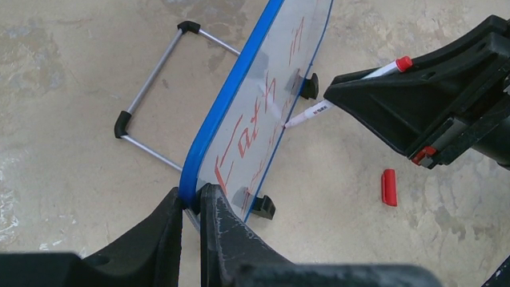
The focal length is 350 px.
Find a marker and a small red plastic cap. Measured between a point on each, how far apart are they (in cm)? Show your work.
Marker: at (400, 65), depth ≈ 24.9 cm
Small red plastic cap: at (388, 179), depth ≈ 39.1 cm
Gap across the image ≈ 12.0 cm
Depth gap = 39.1 - 24.9 = 14.2 cm
Straight-line distance = sqrt(gap across the image^2 + depth gap^2) = sqrt(12.0^2 + 14.2^2) = 18.6 cm
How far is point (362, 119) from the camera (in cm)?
27.9
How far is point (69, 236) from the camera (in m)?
0.29
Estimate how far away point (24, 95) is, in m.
0.31
